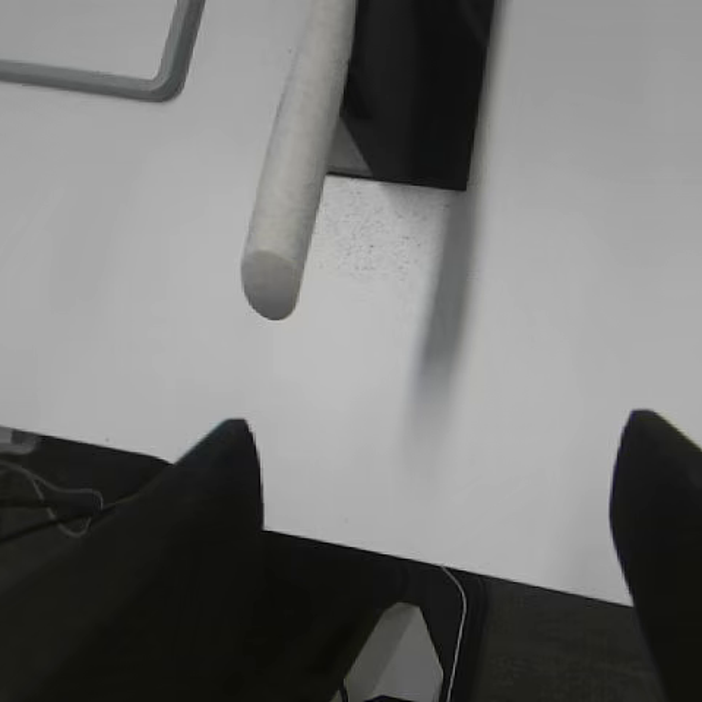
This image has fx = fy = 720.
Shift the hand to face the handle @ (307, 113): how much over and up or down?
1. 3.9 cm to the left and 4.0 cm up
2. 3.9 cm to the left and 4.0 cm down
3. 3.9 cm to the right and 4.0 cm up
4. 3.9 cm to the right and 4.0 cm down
1
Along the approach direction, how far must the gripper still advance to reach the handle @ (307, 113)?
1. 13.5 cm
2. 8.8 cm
1
